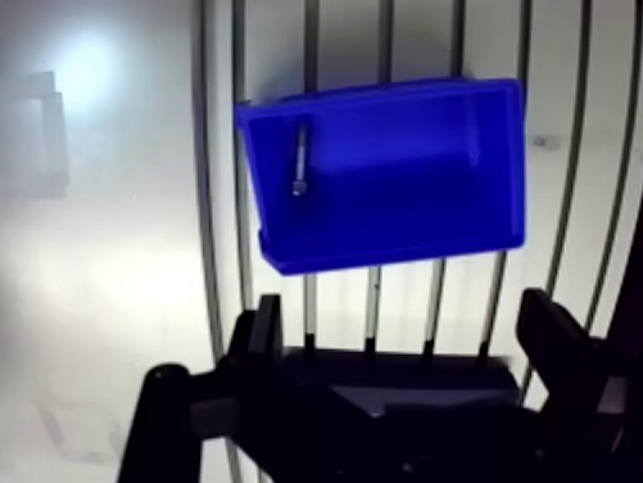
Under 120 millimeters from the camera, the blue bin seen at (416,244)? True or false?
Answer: false
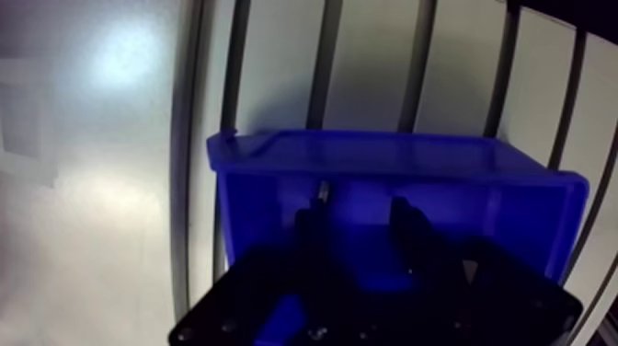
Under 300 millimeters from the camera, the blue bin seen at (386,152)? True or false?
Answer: true
